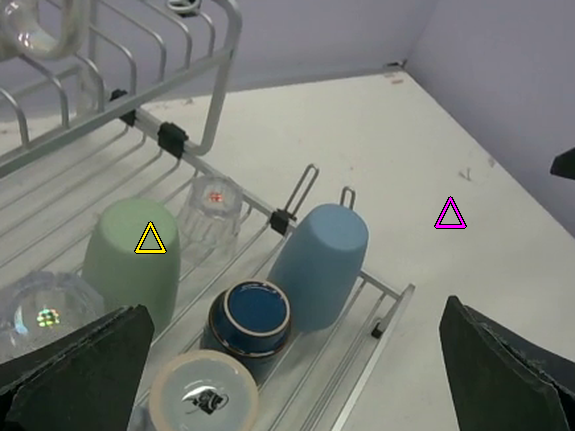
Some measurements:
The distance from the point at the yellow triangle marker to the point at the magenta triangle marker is 48.6 cm.
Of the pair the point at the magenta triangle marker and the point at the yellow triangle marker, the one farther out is the point at the magenta triangle marker.
